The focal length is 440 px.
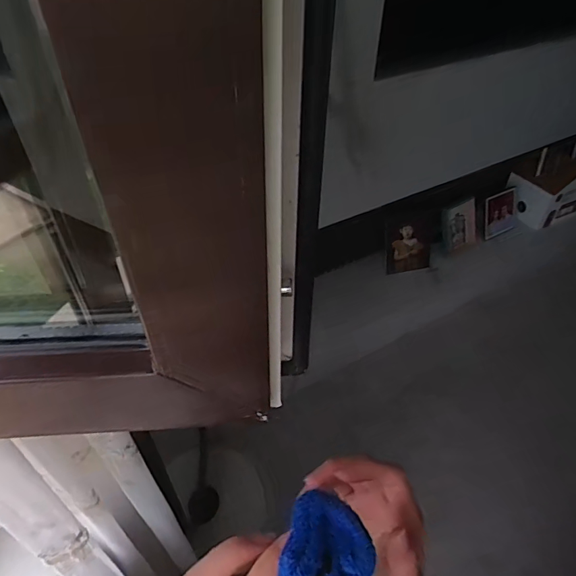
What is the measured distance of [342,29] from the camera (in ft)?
3.915

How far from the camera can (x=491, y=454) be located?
3.854 ft

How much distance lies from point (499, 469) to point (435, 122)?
103.2 centimetres

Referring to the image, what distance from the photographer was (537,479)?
1.105 metres

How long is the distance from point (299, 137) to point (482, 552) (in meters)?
1.476

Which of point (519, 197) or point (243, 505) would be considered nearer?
point (243, 505)

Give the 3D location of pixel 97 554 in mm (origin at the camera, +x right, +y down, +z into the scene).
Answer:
(-251, 351, 585)

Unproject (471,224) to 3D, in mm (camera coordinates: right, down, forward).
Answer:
(788, -271, 1910)

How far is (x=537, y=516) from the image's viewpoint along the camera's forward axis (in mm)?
1148

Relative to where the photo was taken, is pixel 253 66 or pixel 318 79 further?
pixel 318 79

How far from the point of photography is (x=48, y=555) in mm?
505

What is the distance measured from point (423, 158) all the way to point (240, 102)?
1.505 meters

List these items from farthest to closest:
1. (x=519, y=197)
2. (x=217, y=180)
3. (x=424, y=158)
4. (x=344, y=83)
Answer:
(x=519, y=197) > (x=424, y=158) > (x=344, y=83) > (x=217, y=180)

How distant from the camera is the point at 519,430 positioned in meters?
1.100

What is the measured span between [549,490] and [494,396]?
0.841ft

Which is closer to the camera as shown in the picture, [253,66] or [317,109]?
[253,66]

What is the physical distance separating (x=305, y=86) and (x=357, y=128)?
4.234 ft

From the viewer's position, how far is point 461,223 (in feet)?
6.104

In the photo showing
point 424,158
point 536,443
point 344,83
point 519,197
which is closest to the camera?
point 536,443

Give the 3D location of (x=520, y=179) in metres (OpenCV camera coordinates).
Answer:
(1.022, -0.476, 1.952)

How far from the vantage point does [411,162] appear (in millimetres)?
1548

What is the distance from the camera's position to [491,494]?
1.218 metres

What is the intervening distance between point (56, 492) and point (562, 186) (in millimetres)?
2139
